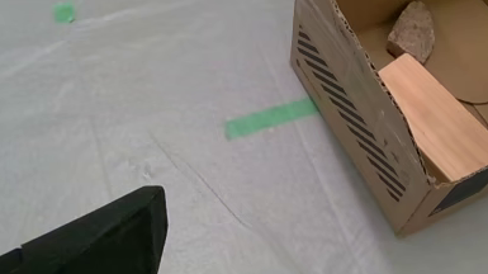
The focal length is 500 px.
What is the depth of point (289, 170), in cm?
42.4
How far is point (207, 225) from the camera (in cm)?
39.6
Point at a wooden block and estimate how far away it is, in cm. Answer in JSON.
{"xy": [412, 33], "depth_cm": 47.1}
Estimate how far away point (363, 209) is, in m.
0.41
